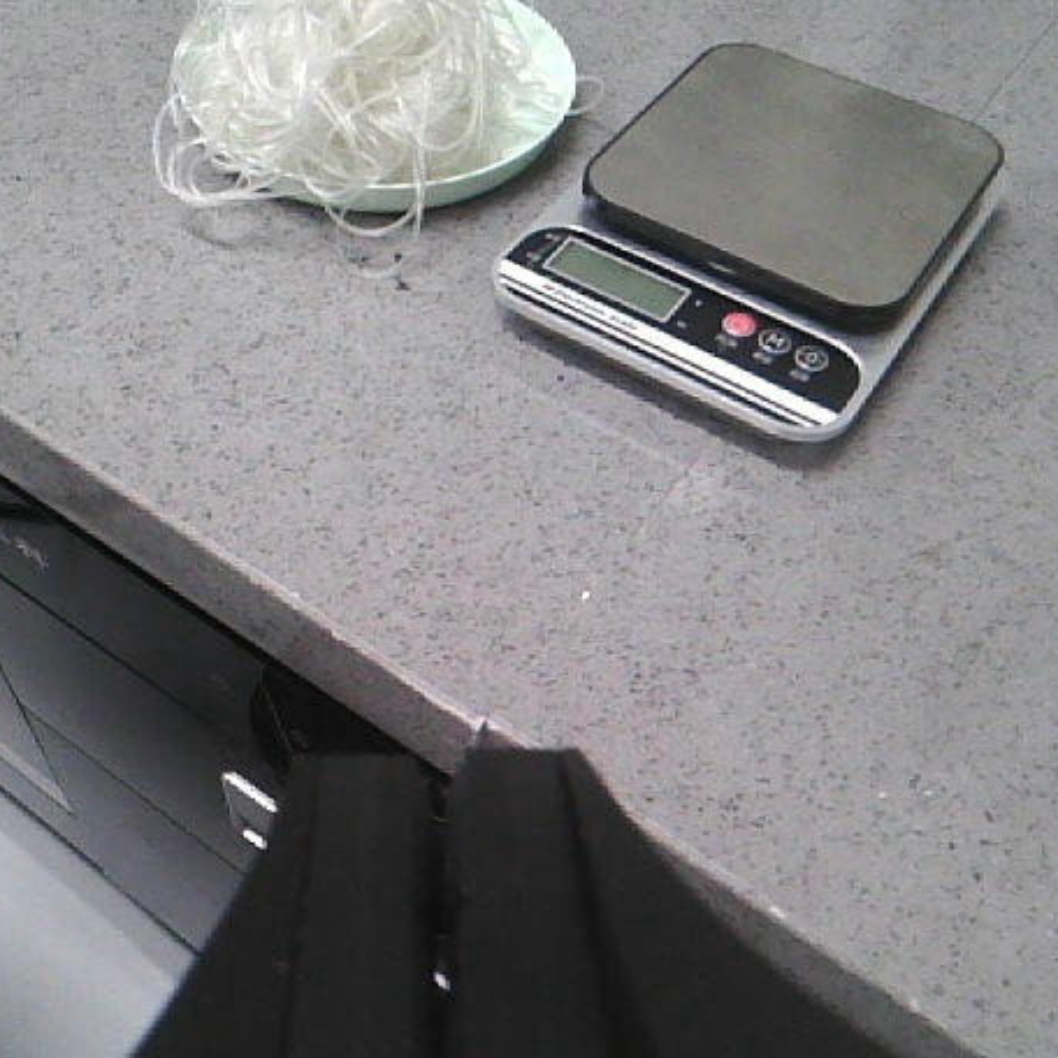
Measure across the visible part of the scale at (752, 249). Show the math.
Physical size ≈ 14.1 cm
Edge pixels: (606, 147), (926, 311)
Size in the image = sqrt((926 - 606)^2 + (311 - 147)^2) = 360 px
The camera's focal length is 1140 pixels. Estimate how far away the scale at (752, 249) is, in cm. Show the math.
Depth = focal length * physical size / size in the image = 1140 * 14.1 / 360 = 44.6 cm
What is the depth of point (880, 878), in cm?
32.4
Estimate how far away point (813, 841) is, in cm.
33.0
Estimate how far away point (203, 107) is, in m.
0.492
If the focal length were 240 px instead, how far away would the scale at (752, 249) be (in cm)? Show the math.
Depth = focal length * physical size / size in the image = 240 * 14.1 / 360 = 9.4 cm
